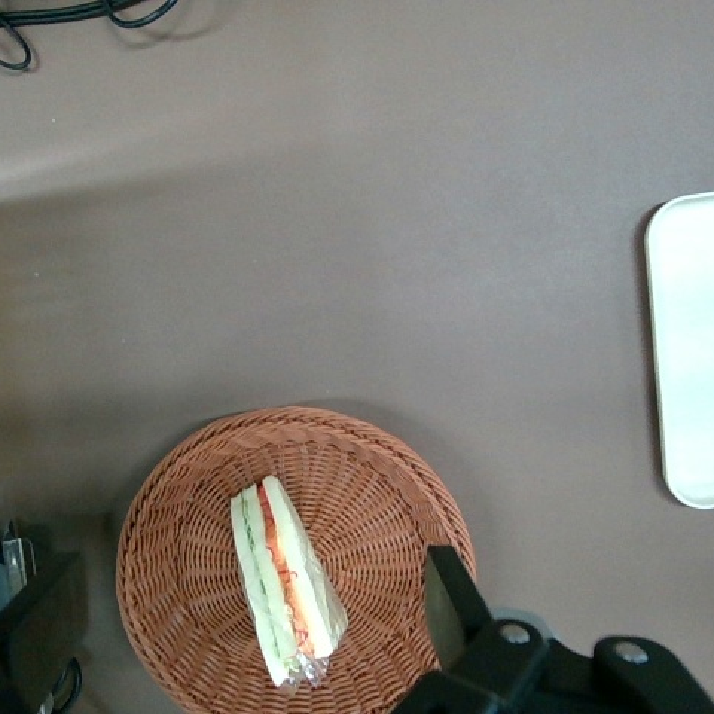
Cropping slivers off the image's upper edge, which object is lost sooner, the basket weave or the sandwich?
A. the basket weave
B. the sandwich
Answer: A
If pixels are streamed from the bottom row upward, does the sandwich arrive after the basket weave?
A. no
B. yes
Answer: A
